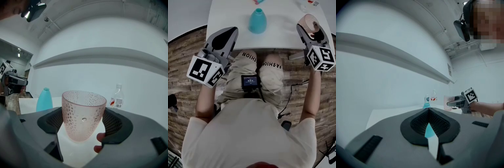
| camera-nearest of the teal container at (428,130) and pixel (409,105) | teal container at (428,130) |
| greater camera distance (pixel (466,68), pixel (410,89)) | pixel (466,68) |
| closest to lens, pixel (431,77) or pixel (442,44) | pixel (431,77) |
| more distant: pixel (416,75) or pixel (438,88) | pixel (438,88) |
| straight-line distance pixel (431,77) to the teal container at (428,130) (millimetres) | 1108 |
